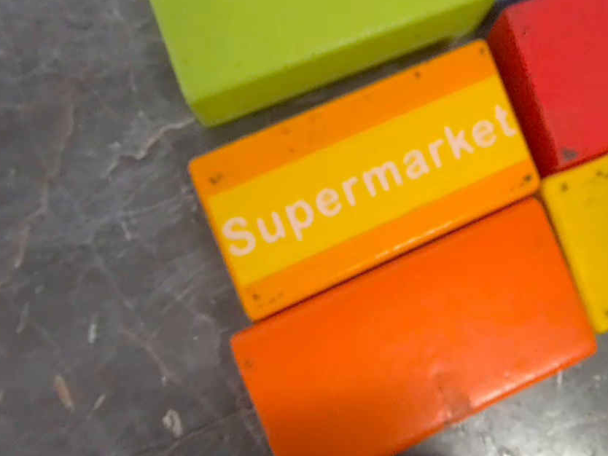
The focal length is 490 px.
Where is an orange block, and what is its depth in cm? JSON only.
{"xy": [409, 343], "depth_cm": 8.7}
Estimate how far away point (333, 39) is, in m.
0.087
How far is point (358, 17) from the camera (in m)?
0.087
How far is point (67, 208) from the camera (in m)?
0.096
